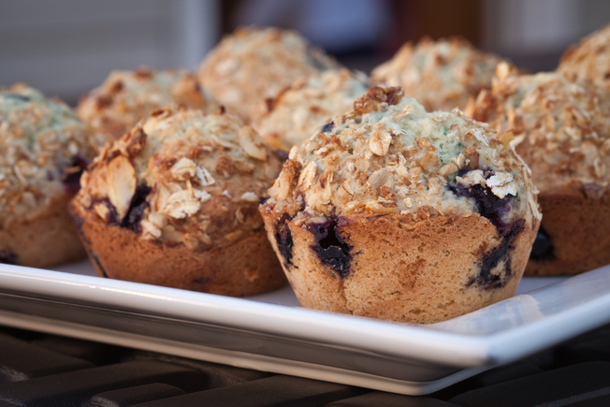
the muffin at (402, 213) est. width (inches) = 2.8
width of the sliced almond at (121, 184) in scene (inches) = 0.3
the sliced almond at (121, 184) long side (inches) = 0.7
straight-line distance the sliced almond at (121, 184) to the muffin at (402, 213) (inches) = 3.4
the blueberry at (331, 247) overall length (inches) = 0.6
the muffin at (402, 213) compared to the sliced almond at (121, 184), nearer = muffin
